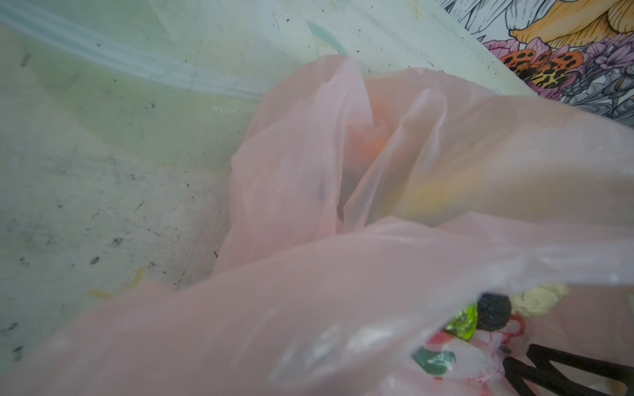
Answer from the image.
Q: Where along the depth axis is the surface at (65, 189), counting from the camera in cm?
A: Close to 11.3cm.
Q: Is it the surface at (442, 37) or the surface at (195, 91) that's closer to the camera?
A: The surface at (195, 91) is in front.
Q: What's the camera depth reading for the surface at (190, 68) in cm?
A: Approximately 15.1cm.
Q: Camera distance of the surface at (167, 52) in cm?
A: It's 14.7cm away.
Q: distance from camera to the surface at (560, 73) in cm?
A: The depth is 42.9cm.
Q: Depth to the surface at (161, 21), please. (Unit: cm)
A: 14.9cm.
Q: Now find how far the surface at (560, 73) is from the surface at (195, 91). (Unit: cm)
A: Somewhere around 64.4cm.
